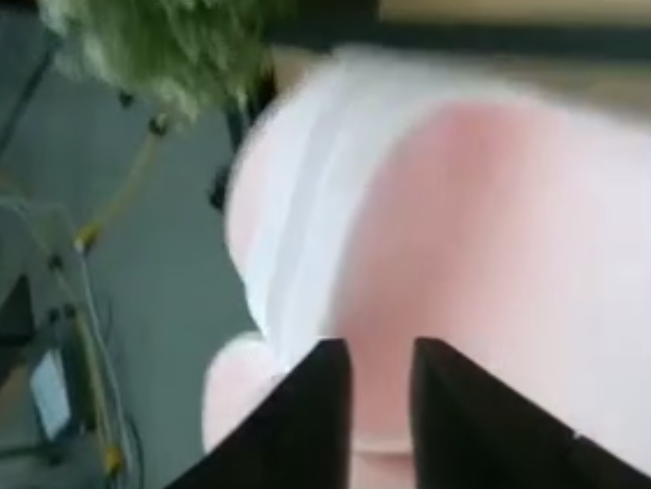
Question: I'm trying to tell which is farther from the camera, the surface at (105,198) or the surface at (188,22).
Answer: The surface at (105,198) is further.

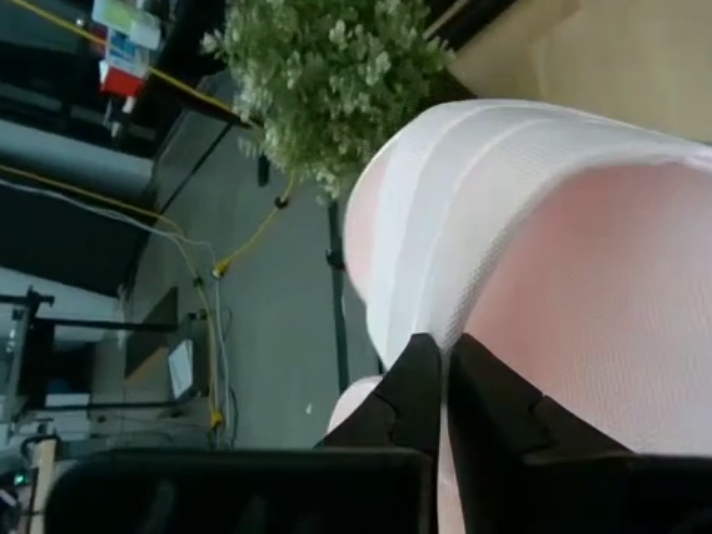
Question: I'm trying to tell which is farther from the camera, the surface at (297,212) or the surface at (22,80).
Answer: The surface at (22,80) is further.

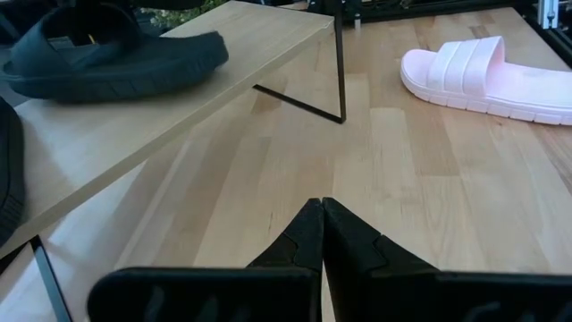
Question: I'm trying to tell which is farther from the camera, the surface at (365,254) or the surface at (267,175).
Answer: The surface at (267,175) is further.

